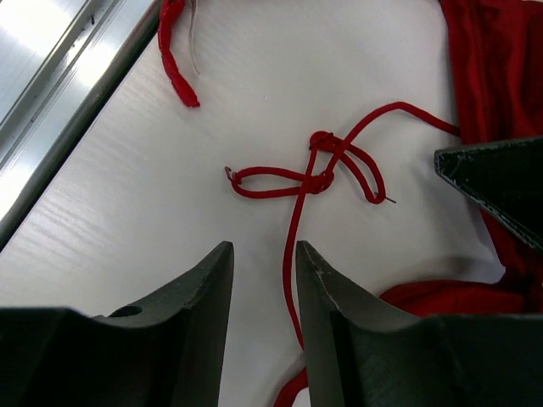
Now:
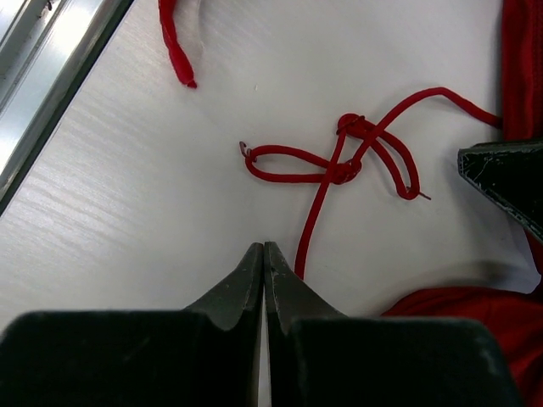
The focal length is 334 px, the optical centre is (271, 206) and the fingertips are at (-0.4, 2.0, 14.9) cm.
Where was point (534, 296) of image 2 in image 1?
[500, 285]
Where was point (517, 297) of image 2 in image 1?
[483, 287]
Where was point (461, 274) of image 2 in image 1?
[431, 269]
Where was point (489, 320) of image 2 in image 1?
[459, 305]
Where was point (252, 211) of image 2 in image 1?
[239, 224]
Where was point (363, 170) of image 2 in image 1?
[335, 180]
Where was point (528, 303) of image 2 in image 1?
[493, 291]
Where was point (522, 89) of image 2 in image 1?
[473, 100]
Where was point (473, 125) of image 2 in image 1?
[433, 134]
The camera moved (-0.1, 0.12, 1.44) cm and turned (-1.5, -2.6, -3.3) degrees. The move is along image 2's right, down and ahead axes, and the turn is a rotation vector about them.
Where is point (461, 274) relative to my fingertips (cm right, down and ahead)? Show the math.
In image 1: (431, 269)
Lens distortion: small
Corrected for the turn = (431, 269) rotated by (1.5, 2.6, 3.3) degrees = (445, 271)
Disparity in x = 445 - 461 = -16 px
Pixels from centre = 445 - 271 = 174 px
Depth = (focal length * move right - pixels from centre * move ahead) / disparity = (334 * (-0.1) - 174 * 1.44) / (-16) = (-33.4 - 250.56) / (-16) = -283.96 / (-16) = 17.7 cm
Right of the camera = (x - centre x) * depth / focal length = (461 - 271) * 17.7 / 334 = 10.1 cm
Down from the camera = (y - centre y) * depth / focal length = (274 - 206) * 17.7 / 334 = 3.6 cm
From the fingertips = (right, down, depth) - fingertips = (10.1, 3.6, 17.7) - (-0.4, 2.0, 14.9) = (10.5, 1.6, 2.8) cm
Is that point where the fingertips would close? no
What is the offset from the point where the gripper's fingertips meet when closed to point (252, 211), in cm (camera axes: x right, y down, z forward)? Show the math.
In image 1: (239, 224)
Lens distortion: small
Corrected for the turn = (239, 224) rotated by (1.5, 2.6, 3.3) degrees = (254, 214)
Disparity in y = 214 - 211 = 3 px, too small to triangulate
Depth ~ 14.7 cm
Right of the camera = (x - centre x) * depth / focal length = (252 - 271) * 14.7 / 334 = -0.8 cm
Down from the camera = (y - centre y) * depth / focal length = (211 - 206) * 14.7 / 334 = 0.2 cm
From the fingertips = (right, down, depth) - fingertips = (-0.8, 0.2, 14.7) - (-0.4, 2.0, 14.9) = (-0.4, -1.8, -0.2) cm
Is that point where the fingertips would close? maybe
